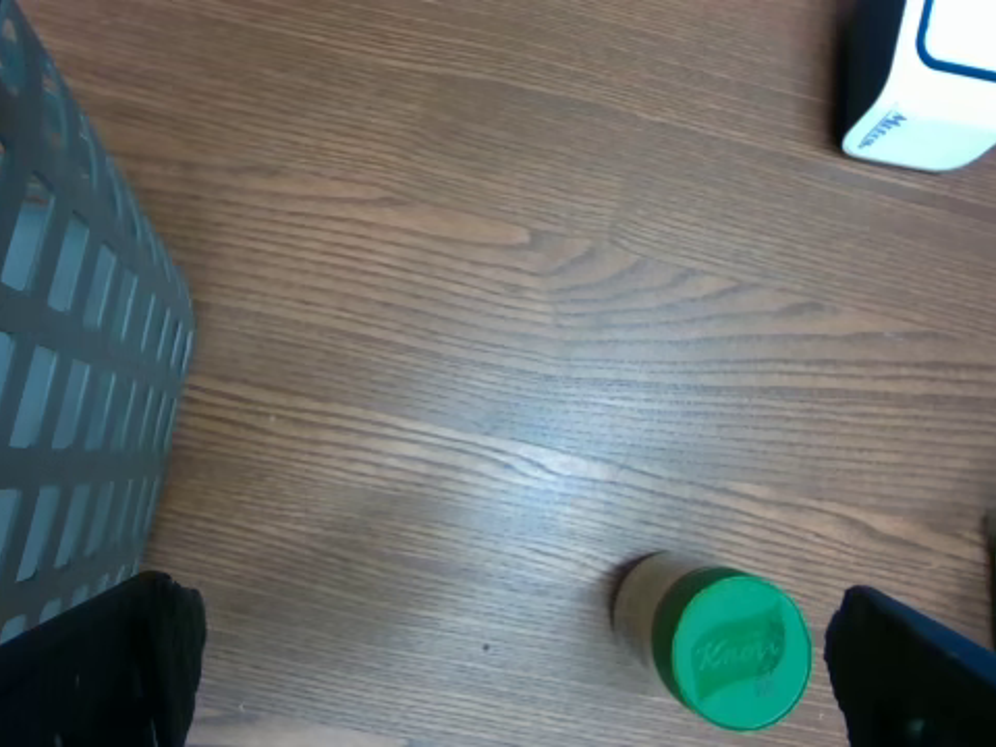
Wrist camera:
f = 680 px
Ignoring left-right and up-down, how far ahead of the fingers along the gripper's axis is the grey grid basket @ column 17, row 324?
2.9 inches
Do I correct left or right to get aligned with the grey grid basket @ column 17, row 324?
left
